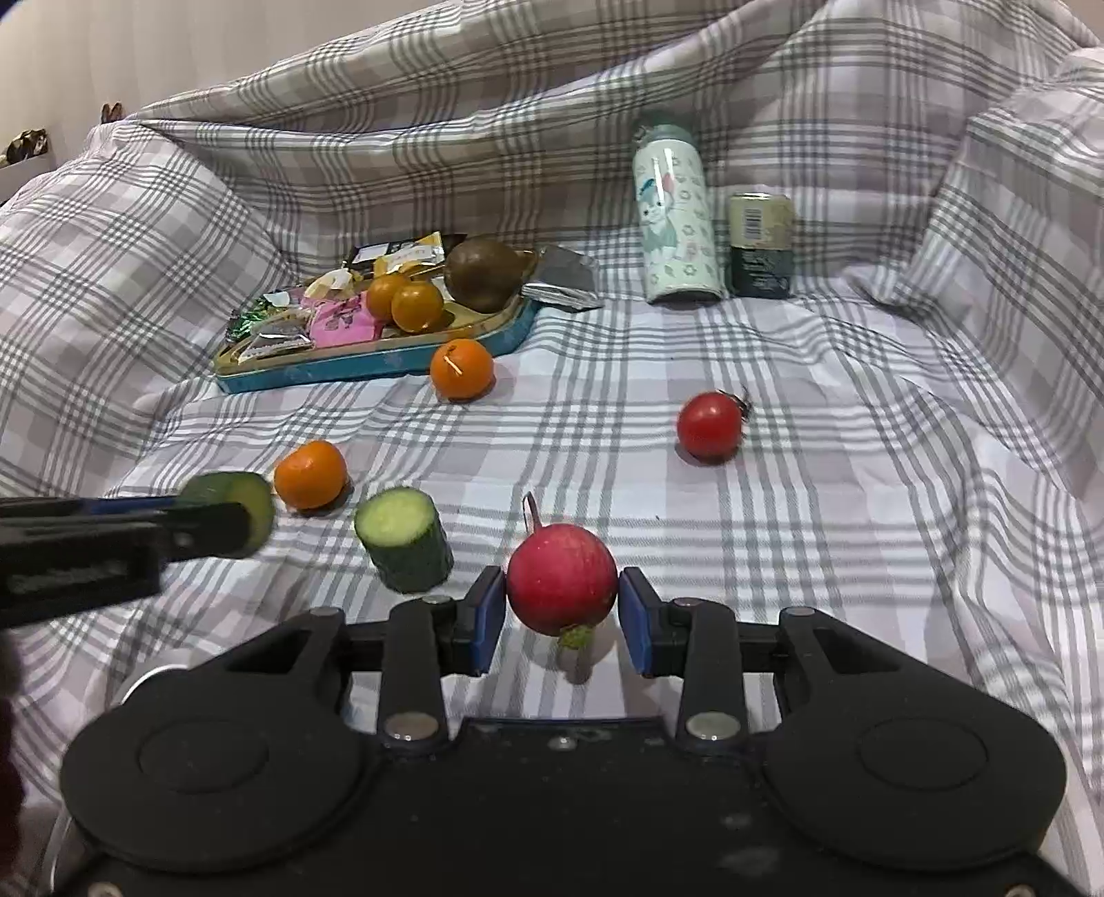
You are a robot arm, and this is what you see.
(1) please estimate depth for the cherry tomato
Solution: 0.245 meters
(2) Set the gripper width for the red radish: how wide is it?
Solution: 0.031 meters
(3) For the teal tin tray and the red radish, which is farther from the camera?
Solution: the teal tin tray
(4) What distance is there between the teal tin tray at pixel (373, 363) and the cherry tomato at pixel (711, 425)?
Solution: 0.254 meters
